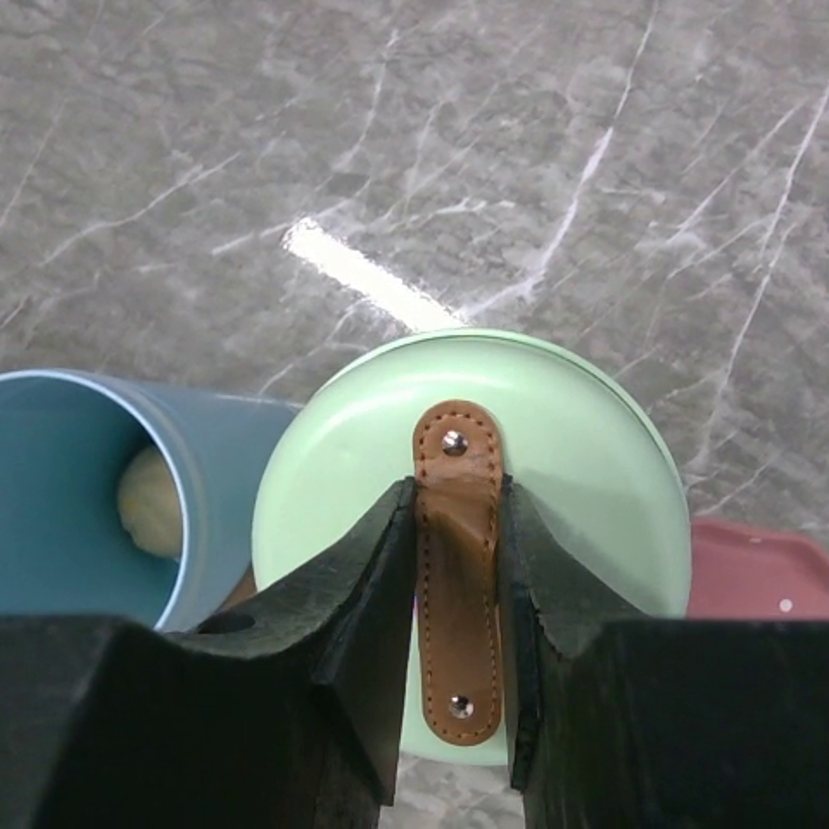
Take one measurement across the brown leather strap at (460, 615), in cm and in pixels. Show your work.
True span ≈ 7.9 cm
Opposite edges: (456, 401), (464, 744)
Span in pixels = √((464 - 456)² + (744 - 401)²) = 343 px
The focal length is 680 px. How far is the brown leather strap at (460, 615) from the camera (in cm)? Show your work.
Depth = focal length × true span / span in pixels = 680 × 7.9 / 343 = 15.7 cm
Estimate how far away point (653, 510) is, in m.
0.153
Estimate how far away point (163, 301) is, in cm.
37.9
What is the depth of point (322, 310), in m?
0.372
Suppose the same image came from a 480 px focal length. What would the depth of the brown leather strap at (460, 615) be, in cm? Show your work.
Depth = focal length × true span / span in pixels = 480 × 7.9 / 343 = 11.1 cm
